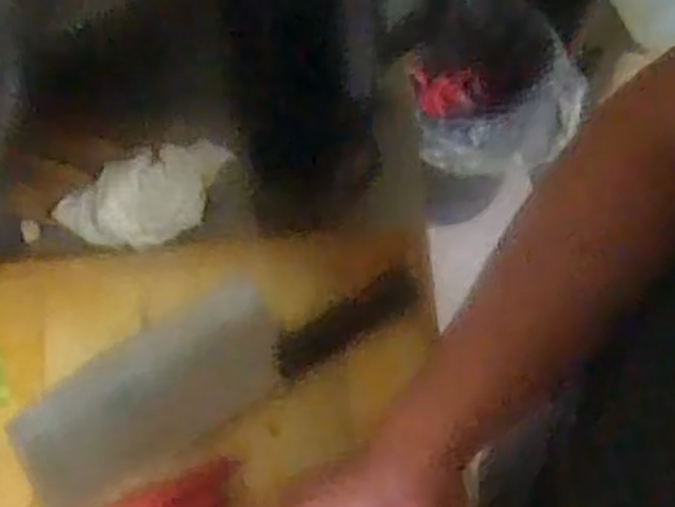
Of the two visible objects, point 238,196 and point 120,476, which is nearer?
point 120,476

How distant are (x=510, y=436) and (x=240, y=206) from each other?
372 millimetres

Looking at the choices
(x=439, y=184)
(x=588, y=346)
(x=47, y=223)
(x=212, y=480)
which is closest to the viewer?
(x=588, y=346)

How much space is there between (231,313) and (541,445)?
32.7cm

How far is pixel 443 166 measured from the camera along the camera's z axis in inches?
54.94

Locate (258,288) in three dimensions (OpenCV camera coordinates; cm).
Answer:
(-6.5, 2.9, 74.7)

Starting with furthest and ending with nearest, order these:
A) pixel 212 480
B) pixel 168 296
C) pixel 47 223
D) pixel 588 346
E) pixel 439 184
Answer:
pixel 439 184
pixel 47 223
pixel 168 296
pixel 212 480
pixel 588 346

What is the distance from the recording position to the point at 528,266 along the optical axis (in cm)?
51.4

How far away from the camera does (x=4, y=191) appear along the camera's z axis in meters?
0.825

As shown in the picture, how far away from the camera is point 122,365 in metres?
0.713

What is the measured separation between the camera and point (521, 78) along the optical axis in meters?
1.676

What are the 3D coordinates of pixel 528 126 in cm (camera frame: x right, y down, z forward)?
(30.0, -20.0, 141.1)

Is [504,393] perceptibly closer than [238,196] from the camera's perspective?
Yes

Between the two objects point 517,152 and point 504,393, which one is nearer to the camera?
point 504,393

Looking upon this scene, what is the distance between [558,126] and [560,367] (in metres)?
1.032

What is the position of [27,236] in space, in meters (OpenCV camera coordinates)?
(-0.283, -0.016, 0.823)

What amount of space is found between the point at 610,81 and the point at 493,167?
0.724 feet

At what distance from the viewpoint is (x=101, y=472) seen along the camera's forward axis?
2.221 feet

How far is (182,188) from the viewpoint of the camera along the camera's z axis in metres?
0.778

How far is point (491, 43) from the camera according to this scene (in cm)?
167.9

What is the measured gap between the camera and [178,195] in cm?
77.8

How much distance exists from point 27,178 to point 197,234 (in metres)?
0.192

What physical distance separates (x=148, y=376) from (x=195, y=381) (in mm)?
37
